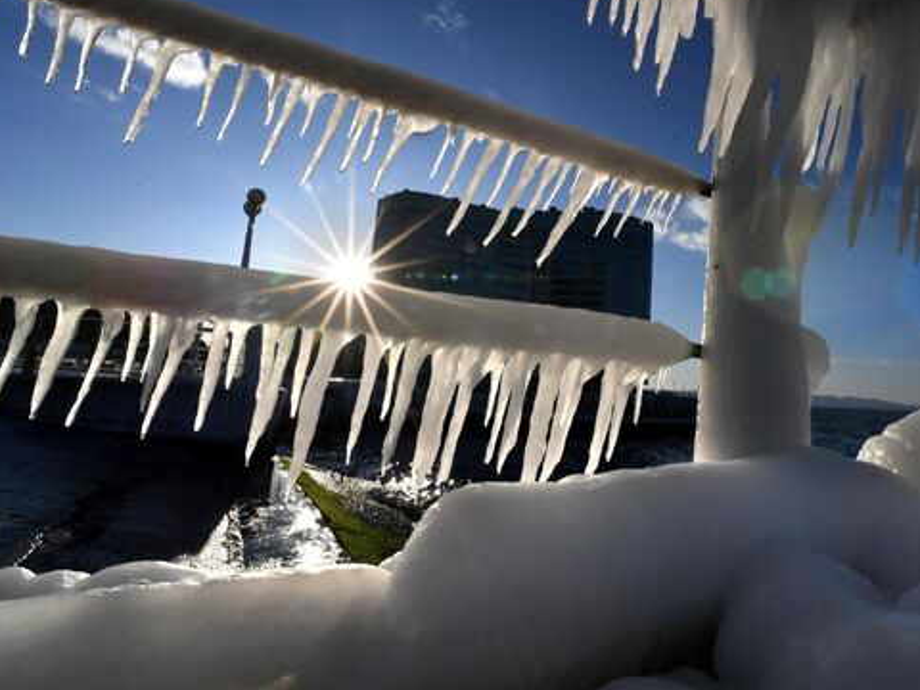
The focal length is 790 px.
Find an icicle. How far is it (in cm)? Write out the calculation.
Position in the image: (315, 399)
Edge pixels: (288, 483), (336, 330)
Span in the image = √((336 − 288)² + (483 − 330)²) = 160 px
Physical span ≈ 18.9 cm
Distance from the camera = focal length × physical span ÷ span in the image = 790 × 18.9 ÷ 160 = 93.3 cm
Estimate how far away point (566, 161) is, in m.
1.23
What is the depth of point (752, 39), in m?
1.13
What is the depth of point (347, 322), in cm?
91.5
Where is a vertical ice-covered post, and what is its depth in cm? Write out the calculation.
Position in the image: (756, 307)
Edge pixels: (752, 92), (756, 453)
Span in the image = √((756 − 752)² + (453 − 92)²) = 361 px
Physical span ≈ 55.5 cm
Distance from the camera = focal length × physical span ÷ span in the image = 790 × 55.5 ÷ 361 = 121.5 cm
